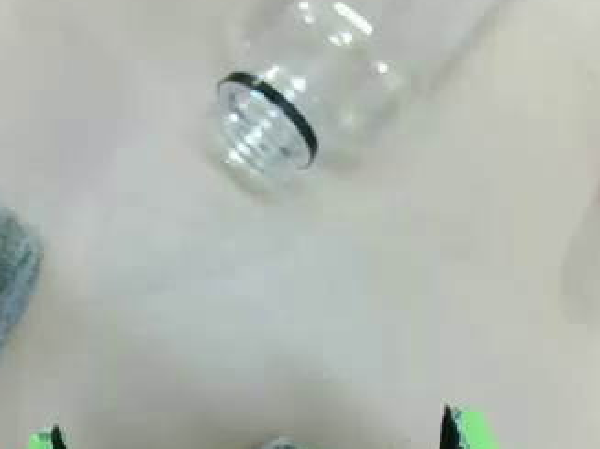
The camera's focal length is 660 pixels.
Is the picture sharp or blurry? The picture is rather soft and blurry.
what is distance of the tabletop seen at x=200, y=286 to the camera
I need it in cm. 25.1
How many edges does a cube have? Twelve edges
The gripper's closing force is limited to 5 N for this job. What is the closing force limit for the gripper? 5 N
how far apart the tabletop seen at x=200, y=286 and the surface at x=549, y=444
I need it in cm. 16.8
Checking: how far is the surface at x=63, y=39 from my camera right now, in cm? 25.6
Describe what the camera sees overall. A clear, see-through bottle with a dark ring around its neck lies on a pale, plain surface. A fuzzy grey object is partly visible at the left edge. Bright green and black tips show at the bottom of the view.
